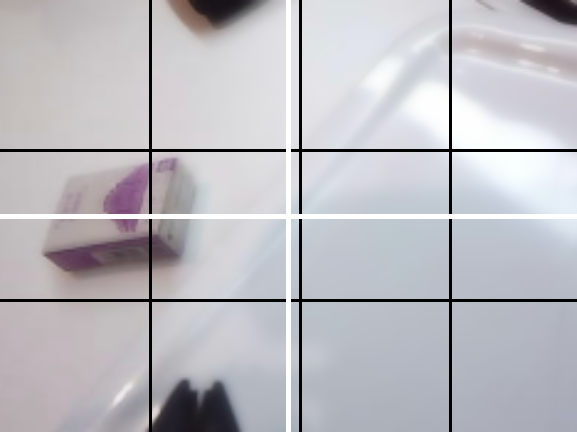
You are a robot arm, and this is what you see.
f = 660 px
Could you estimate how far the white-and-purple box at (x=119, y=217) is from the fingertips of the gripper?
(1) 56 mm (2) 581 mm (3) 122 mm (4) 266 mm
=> 4
